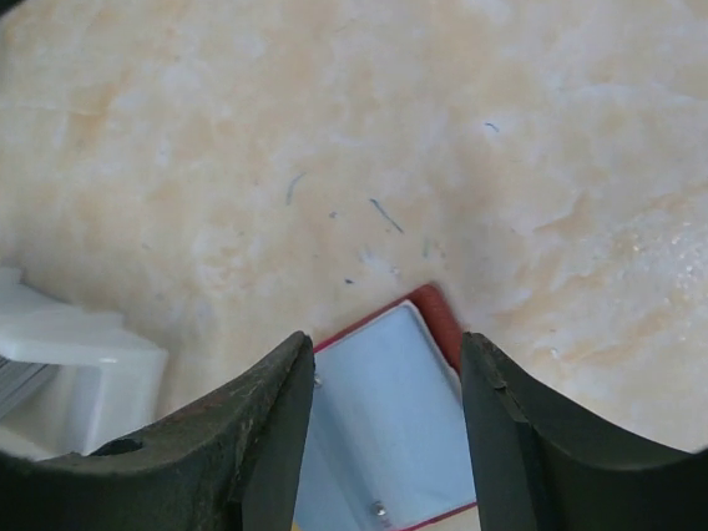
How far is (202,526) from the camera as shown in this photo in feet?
0.213

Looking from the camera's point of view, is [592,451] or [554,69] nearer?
[592,451]

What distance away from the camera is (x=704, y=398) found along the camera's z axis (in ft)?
0.704

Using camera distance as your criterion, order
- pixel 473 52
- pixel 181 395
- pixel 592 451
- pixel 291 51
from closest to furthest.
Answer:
pixel 592 451
pixel 473 52
pixel 291 51
pixel 181 395

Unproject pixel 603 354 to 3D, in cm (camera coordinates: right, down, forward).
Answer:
(11.1, 4.0, 23.1)

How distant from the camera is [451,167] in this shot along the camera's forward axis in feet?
0.841

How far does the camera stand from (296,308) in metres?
0.292

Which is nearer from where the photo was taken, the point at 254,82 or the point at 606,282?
the point at 606,282

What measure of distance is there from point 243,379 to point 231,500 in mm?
35

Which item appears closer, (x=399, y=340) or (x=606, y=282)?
(x=606, y=282)

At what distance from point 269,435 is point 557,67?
0.695ft

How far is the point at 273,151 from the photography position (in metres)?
0.295

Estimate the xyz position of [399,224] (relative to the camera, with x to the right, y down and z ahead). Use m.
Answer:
(0.023, -0.020, 0.268)

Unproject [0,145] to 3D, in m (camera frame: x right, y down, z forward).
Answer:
(-0.234, -0.080, 0.379)

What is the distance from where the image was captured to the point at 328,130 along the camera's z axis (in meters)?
0.282

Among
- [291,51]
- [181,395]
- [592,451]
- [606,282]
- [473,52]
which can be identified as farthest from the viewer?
[181,395]

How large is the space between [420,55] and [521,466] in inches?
8.98

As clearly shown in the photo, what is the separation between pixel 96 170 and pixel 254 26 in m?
0.135

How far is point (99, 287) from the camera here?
0.347 m

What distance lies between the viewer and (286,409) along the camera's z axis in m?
0.109

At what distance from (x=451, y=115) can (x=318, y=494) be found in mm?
207

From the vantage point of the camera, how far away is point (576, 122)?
233mm

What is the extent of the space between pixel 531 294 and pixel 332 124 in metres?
0.133
